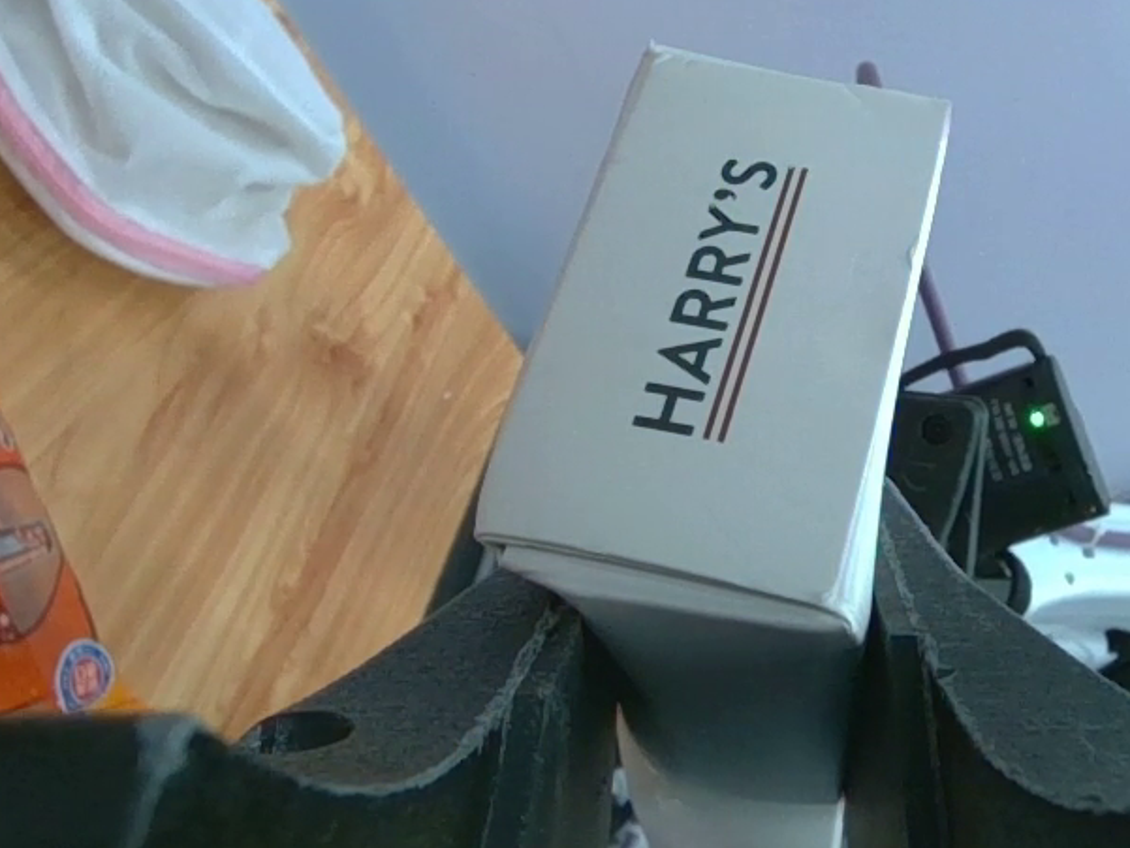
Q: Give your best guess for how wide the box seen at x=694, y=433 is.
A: Approximately 3.2 cm.
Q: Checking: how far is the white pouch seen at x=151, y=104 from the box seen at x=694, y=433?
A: They're about 44.0 cm apart.
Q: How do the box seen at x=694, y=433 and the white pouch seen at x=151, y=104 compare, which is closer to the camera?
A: It looks like the box is nearer.
